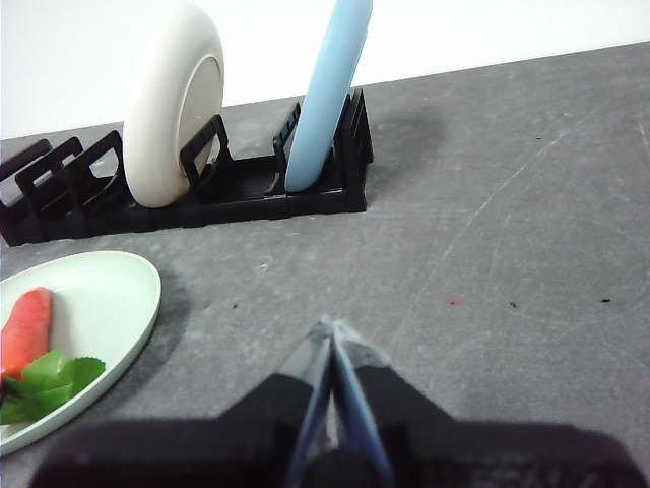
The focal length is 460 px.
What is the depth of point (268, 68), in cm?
76.9
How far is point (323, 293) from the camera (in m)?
0.339
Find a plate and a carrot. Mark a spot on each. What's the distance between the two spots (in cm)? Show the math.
Plate: at (341, 48), depth ≈ 33.5 cm
Carrot: at (25, 330), depth ≈ 31.4 cm
Gap across the image ≈ 29.6 cm
Depth gap = 33.5 − 31.4 = 2.1 cm
Total distance = √(gap across the image² + depth gap²) = √(29.6² + 2.1²) = 29.7 cm
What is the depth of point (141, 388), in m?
0.296
